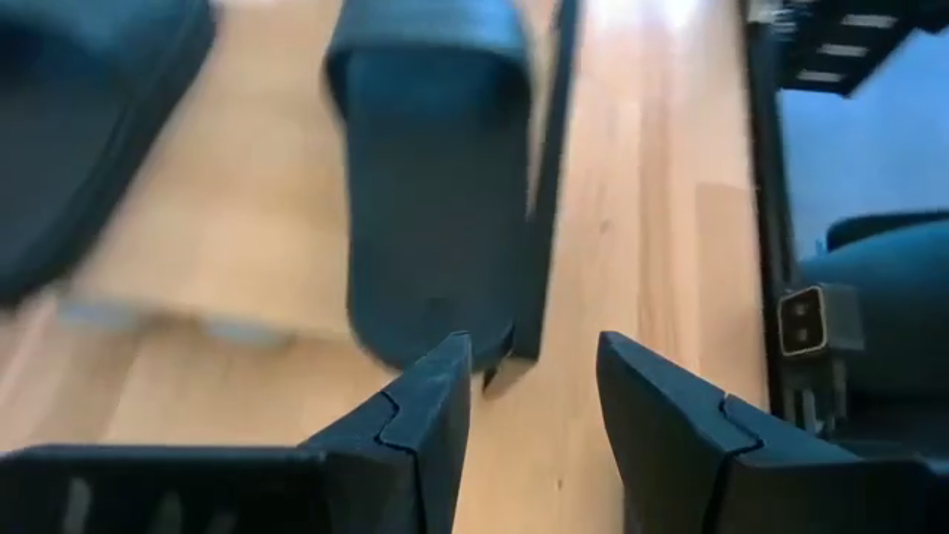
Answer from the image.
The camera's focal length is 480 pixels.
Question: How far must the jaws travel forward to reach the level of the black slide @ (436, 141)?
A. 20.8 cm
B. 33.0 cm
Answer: A

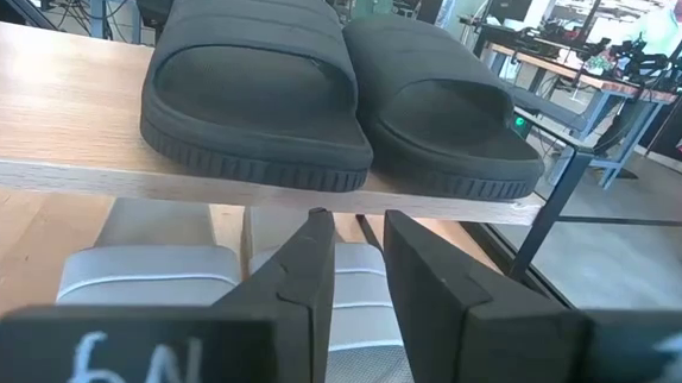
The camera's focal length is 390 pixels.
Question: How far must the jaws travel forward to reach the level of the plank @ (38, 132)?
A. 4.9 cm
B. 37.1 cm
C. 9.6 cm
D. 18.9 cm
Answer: A

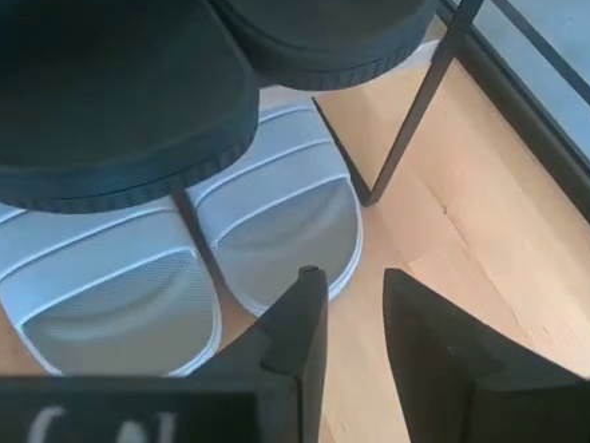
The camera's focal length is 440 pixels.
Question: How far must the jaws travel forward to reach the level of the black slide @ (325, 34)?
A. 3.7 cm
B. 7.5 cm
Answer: A

